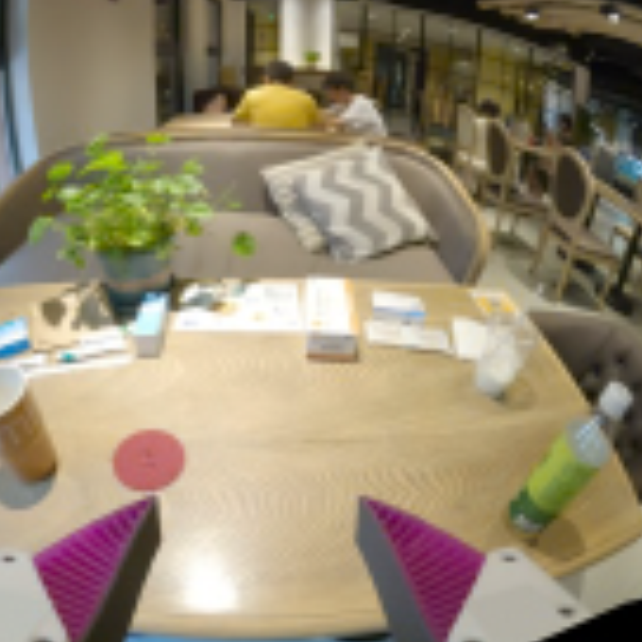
[request] For this image, determine the depth of the potted plant located at [129, 200]. Give it in meters. Number only.
[reply] 0.585
[request] For the log: distance between the potted plant located at [129, 200] and the bottle located at [568, 464]? Give it in meters. Number only.
[reply] 0.696
[request] which is nearer, the bench located at [252, 413] or the coaster located at [148, 455]
[reply] coaster
[request] depth from camera for the surface at [44, 210]
Give it in meters. Number only.
[reply] 1.382
[request] So is the bottle located at [568, 464] further from the camera than 0.24 metres, would you say?
[reply] Yes.
[request] Find the depth of the cup located at [7, 413]. Give it in meters. Number only.
[reply] 0.330
[request] Of the two, the sofa located at [228, 177] and the surface at [483, 597], which is closest to the camera?
[reply] surface at [483, 597]
[request] Need to know the nearer one: the surface at [63, 394] or the surface at [73, 276].
[reply] surface at [63, 394]
